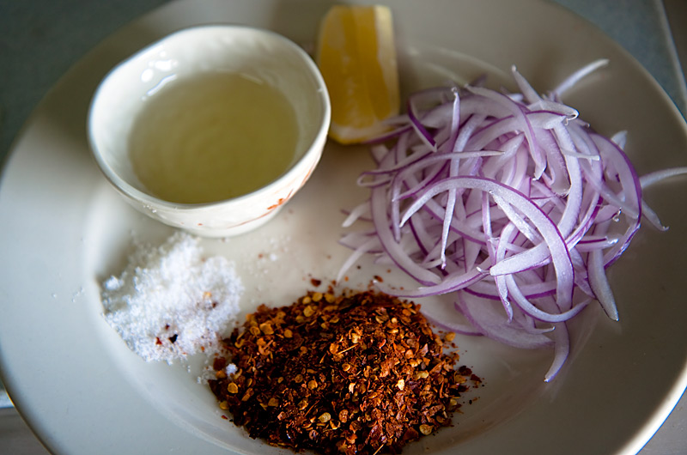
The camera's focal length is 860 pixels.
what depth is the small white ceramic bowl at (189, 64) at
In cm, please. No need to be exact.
Maybe 34 cm.
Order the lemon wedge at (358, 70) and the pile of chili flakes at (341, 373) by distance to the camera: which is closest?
The pile of chili flakes is closest.
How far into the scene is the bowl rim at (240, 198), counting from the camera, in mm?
294 mm from the camera.
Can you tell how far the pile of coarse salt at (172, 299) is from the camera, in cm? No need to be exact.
Maybe 32 cm.
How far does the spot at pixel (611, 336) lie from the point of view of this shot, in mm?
I'd say 294 mm.
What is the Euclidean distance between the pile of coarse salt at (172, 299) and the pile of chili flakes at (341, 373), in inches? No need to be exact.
3 in
